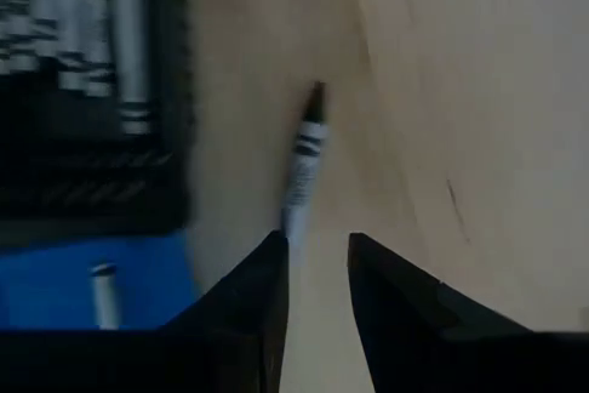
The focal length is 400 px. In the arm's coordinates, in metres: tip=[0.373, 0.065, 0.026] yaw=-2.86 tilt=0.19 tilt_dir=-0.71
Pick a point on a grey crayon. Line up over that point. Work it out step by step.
Grey crayon: at (303, 160)
Spot straight below the gripper: (321, 211)
Offset right in the image ≈ -0.006 m
Offset up in the image ≈ 0.018 m
Image right, in the arm's axes = (cos(yaw), sin(yaw)) = (cos(-2.86), sin(-2.86)) = (-0.961, -0.278)
Image up, in the arm's axes = (-sin(yaw), cos(yaw)) = (0.278, -0.961)
Move = offset right * image right + offset up * image up = -0.006 * (-0.961, -0.278) + 0.018 * (0.278, -0.961) = (0.011, -0.016) m
Target = tip + move = (0.373, 0.065) + (0.011, -0.016) = (0.384, 0.049) m
Distance to move = sqrt(0.011^2 + (-0.016)^2) = 0.019 m
Lined up already (within 0.02 m)? 0.019 < 0.02, so yes
